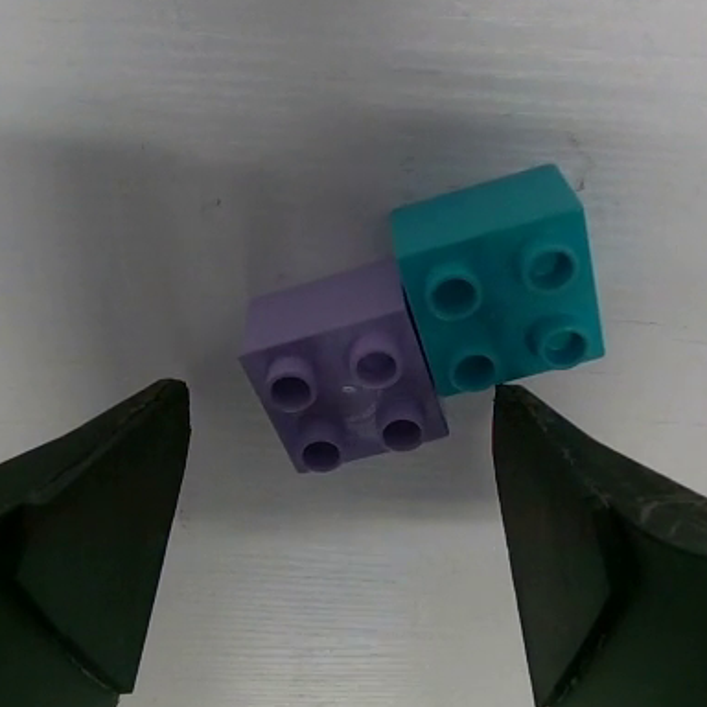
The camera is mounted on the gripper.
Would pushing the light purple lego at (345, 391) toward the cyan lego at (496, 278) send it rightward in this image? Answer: Yes.
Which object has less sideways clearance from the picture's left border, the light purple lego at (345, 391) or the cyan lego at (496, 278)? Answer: The light purple lego.
